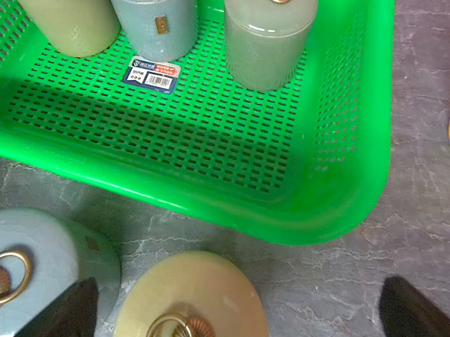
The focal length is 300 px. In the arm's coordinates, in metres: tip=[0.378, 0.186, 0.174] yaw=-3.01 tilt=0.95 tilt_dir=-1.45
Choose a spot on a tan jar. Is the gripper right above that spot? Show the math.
Tan jar: at (228, 309)
Spot straight below the gripper: (233, 297)
Offset right in the image ≈ -0.002 m
Offset up in the image ≈ -0.006 m
Image right, in the arm's axes = (cos(yaw), sin(yaw)) = (cos(-3.01), sin(-3.01)) = (-0.991, -0.131)
Image up, in the arm's axes = (-sin(yaw), cos(yaw)) = (0.131, -0.991)
Move = offset right × image right + offset up × image up = -0.002 × (-0.991, -0.131) + (-0.006) × (0.131, -0.991) = (0.001, 0.006) m
Target = tip + move = (0.378, 0.186) + (0.001, 0.006) = (0.379, 0.192) m
Length of the move = √(0.001² + 0.006²) = 0.006 m
Lined up (within 0.02 m)? 0.006 < 0.02, so yes
